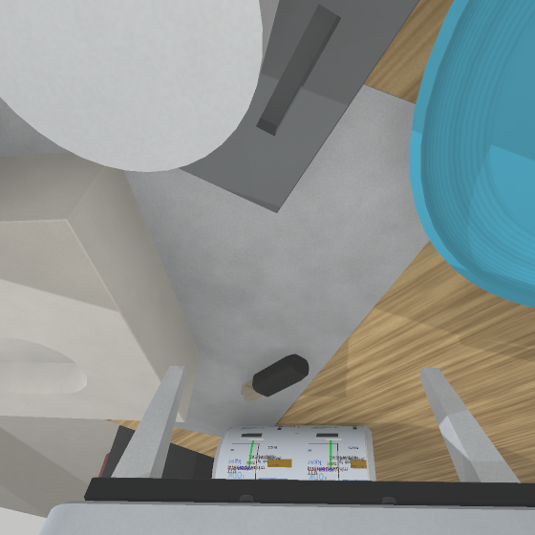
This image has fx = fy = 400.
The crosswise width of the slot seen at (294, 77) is 0.007 meters.
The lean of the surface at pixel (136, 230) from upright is 0°.
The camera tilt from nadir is 46°.
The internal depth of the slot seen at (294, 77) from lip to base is 0.007 meters.
